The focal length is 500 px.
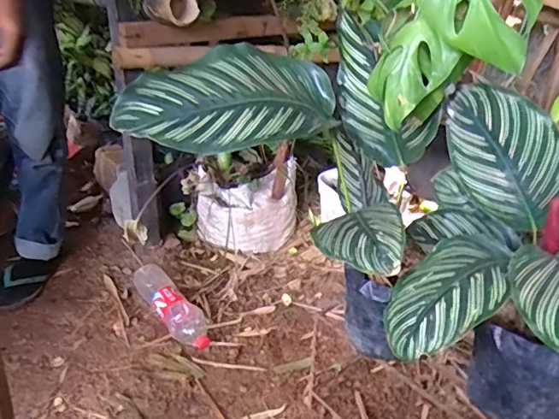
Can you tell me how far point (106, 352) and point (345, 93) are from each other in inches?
34.62

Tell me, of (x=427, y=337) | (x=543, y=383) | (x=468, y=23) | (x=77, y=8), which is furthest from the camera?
(x=77, y=8)

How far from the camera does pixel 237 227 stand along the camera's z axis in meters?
1.514

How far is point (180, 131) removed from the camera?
1.975ft

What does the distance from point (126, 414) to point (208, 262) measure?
578mm

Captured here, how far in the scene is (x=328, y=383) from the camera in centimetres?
112.9

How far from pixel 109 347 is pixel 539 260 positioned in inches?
39.73

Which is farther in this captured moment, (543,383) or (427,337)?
(543,383)

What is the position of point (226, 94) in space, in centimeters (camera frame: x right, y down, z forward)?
(-6.8, -14.7, 64.2)

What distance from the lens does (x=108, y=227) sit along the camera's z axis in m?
1.719

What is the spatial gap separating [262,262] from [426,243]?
91.0cm

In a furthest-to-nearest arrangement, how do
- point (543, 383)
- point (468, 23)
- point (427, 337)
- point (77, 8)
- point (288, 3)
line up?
point (77, 8), point (288, 3), point (543, 383), point (427, 337), point (468, 23)

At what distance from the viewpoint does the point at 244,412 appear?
1073 mm

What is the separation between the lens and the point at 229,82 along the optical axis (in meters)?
0.662

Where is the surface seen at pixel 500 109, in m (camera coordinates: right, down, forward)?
(0.272, -0.124, 0.620)

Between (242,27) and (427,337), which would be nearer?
(427,337)

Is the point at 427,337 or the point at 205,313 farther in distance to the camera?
the point at 205,313

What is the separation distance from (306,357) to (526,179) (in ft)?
2.440

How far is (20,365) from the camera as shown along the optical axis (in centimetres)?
116.1

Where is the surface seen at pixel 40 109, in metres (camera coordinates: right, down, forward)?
(-0.514, -0.214, 1.083)

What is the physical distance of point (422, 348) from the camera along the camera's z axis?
0.556 metres

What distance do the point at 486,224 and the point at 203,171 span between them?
3.186ft

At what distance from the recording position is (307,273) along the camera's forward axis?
152.2 centimetres
